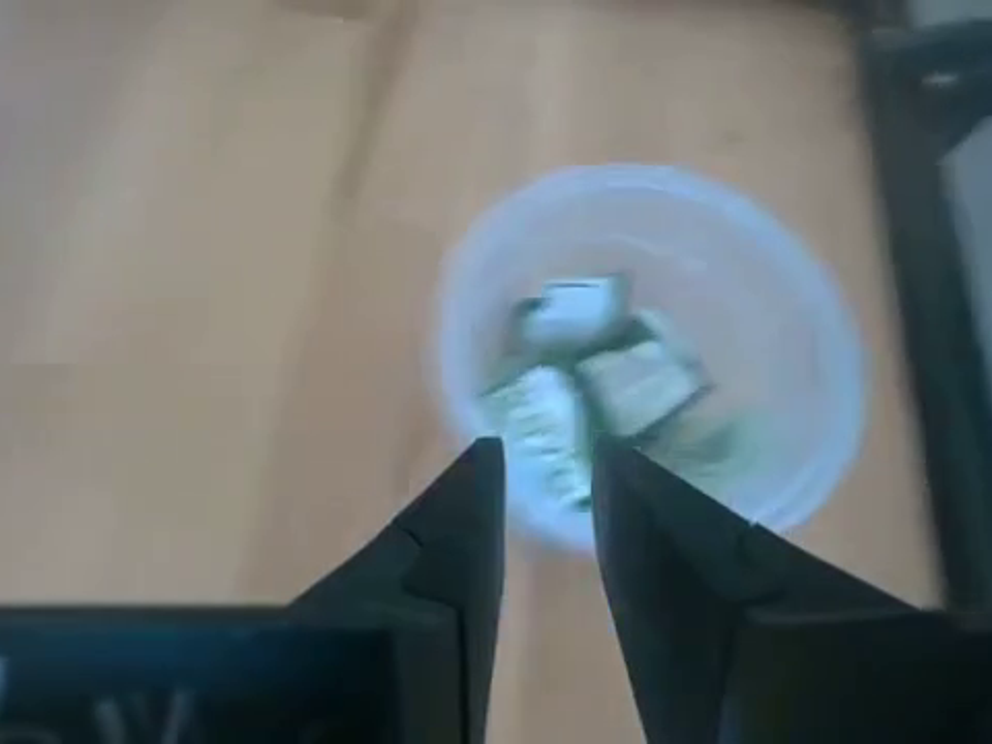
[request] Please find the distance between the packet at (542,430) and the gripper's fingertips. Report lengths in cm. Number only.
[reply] 6.3
